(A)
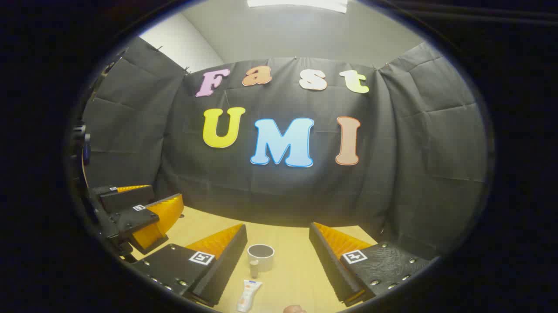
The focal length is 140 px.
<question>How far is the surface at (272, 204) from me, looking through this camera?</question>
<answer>It's 729mm away.</answer>
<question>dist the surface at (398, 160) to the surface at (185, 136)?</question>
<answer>I'd say 1434mm.</answer>
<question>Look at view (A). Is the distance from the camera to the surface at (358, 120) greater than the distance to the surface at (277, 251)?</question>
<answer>Yep.</answer>
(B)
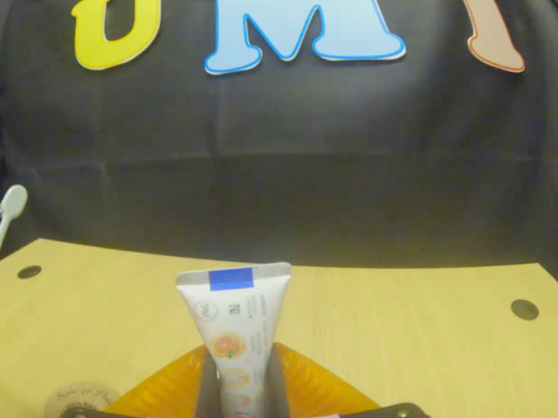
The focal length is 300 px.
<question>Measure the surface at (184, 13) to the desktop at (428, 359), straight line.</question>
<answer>729mm</answer>
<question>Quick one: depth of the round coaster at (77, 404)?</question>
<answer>Depth: 158mm.</answer>
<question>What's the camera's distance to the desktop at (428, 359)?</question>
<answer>About 238mm.</answer>
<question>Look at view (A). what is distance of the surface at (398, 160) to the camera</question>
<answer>Roughly 624mm.</answer>
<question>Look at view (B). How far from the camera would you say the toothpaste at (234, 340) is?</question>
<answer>Looks like 111mm.</answer>
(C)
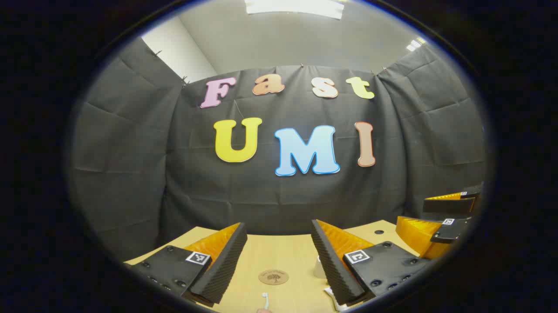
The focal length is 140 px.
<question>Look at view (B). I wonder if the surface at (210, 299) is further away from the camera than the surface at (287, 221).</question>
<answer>Nope.</answer>
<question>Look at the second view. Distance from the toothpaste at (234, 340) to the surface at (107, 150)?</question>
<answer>~590mm</answer>
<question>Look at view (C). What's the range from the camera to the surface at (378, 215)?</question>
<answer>750mm or so.</answer>
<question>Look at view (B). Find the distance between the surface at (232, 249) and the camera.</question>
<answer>Depth: 538mm.</answer>
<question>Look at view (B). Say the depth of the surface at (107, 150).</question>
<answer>I'd say 538mm.</answer>
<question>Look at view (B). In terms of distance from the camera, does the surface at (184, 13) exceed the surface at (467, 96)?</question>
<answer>Yep.</answer>
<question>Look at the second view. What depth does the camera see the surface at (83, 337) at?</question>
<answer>254mm from the camera.</answer>
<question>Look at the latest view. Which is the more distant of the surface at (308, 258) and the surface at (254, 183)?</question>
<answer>The more distant is the surface at (254, 183).</answer>
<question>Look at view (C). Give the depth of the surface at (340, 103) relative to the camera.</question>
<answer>It's 877mm away.</answer>
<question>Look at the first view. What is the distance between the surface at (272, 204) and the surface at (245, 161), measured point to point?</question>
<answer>About 313mm, straight-line.</answer>
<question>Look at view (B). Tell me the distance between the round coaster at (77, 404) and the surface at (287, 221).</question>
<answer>I get 433mm.</answer>
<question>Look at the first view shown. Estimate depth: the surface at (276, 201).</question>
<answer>728mm from the camera.</answer>
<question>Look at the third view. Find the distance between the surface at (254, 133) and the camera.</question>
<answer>919mm or so.</answer>
